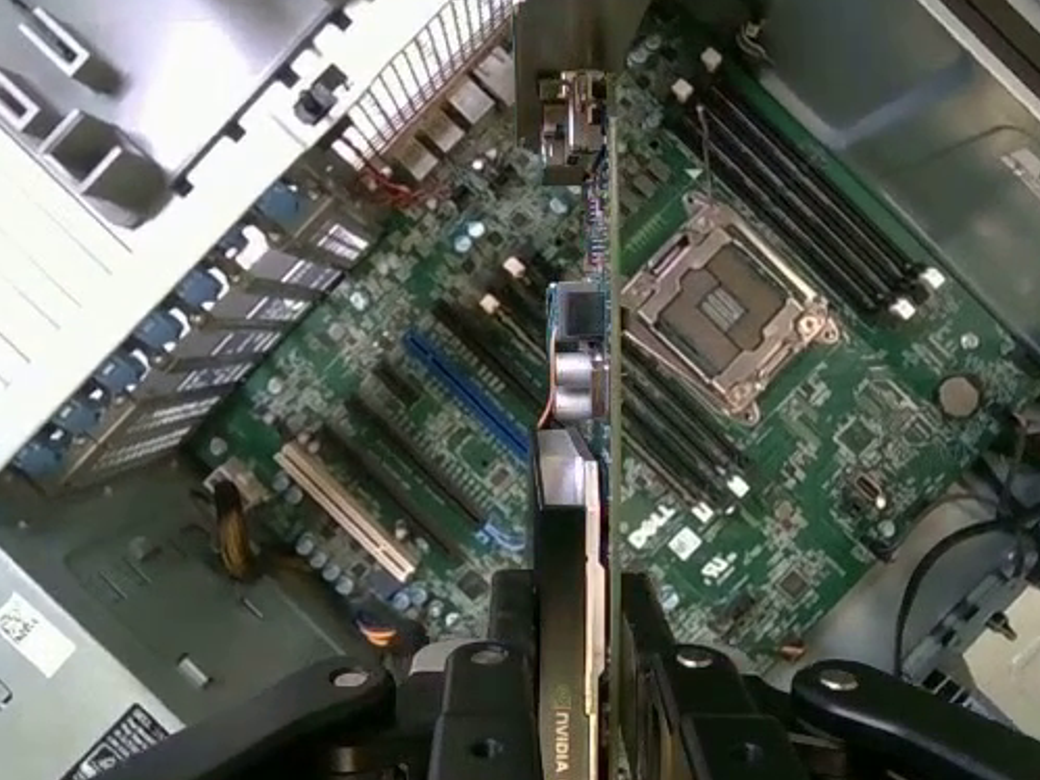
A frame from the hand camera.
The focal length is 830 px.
Which way does the motherboard located at (815, 378) travel if it's shoved inward, toward the photo's middle, right or left? left
Would shoving the motherboard located at (815, 378) leftward bring it closer to the middle of the picture? yes
Before grasping, the arm should get the CPU socket into the image centre. Should the camera yaw right or left? right
